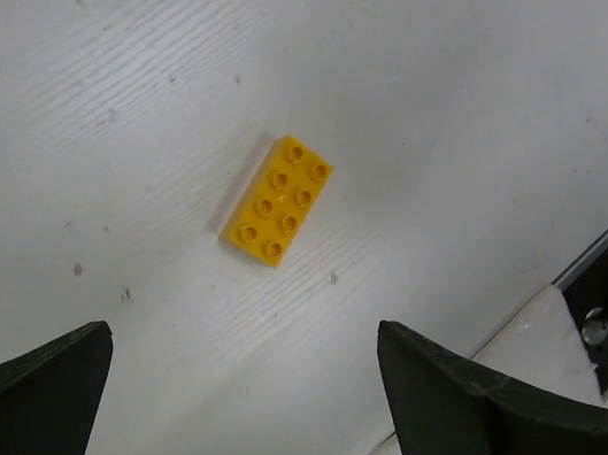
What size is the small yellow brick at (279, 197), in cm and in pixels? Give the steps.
True span: about 6.3 cm
Endpoints: (247, 253), (308, 149)
Span in the image = sqrt((308 - 247)^2 + (253 - 149)^2) = 121 px
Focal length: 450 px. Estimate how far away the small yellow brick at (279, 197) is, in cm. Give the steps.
Depth = focal length * true span / span in the image = 450 * 6.3 / 121 = 23.4 cm
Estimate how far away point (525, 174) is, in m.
0.31
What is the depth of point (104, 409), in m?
0.23
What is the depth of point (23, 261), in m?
0.21
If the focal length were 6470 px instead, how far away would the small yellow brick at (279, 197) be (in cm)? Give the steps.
Depth = focal length * true span / span in the image = 6470 * 6.3 / 121 = 336.9 cm
